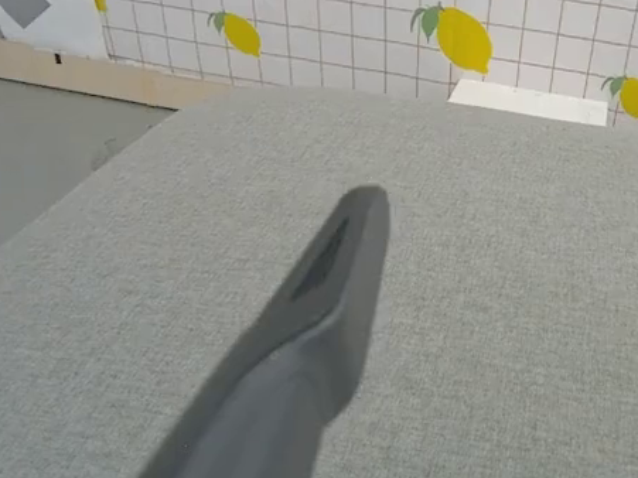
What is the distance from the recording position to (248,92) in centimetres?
51.8

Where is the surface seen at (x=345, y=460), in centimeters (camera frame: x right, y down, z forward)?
(1.0, 7.5, 25.0)

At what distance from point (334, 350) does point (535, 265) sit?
248 millimetres

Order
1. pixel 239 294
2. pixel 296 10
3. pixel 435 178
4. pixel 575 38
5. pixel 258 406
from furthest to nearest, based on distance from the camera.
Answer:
pixel 296 10 → pixel 575 38 → pixel 435 178 → pixel 239 294 → pixel 258 406

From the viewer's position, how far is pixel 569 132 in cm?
41.8

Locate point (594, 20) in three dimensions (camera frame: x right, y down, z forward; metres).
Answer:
(0.360, -0.292, 0.841)

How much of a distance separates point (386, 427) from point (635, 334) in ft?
0.362

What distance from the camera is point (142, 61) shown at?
117.1 cm

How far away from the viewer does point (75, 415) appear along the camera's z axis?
285 millimetres

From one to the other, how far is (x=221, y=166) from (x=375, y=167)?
90 millimetres

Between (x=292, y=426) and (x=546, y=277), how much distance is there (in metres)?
0.249

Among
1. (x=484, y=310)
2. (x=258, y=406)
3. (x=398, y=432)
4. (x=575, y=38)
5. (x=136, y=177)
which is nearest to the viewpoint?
(x=258, y=406)

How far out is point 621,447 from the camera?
0.235m

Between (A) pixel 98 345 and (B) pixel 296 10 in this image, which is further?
(B) pixel 296 10

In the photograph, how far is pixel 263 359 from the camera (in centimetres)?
8.0

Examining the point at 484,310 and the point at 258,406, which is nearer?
the point at 258,406

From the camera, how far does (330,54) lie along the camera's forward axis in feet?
3.378

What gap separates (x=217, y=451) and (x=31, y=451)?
0.751 feet

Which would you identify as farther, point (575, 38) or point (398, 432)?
point (575, 38)

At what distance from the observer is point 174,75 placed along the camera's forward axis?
1165 millimetres

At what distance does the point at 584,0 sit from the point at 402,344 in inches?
28.34

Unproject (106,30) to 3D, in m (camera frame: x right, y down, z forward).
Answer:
(-0.329, -0.334, 1.160)

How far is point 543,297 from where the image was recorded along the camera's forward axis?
0.296 m
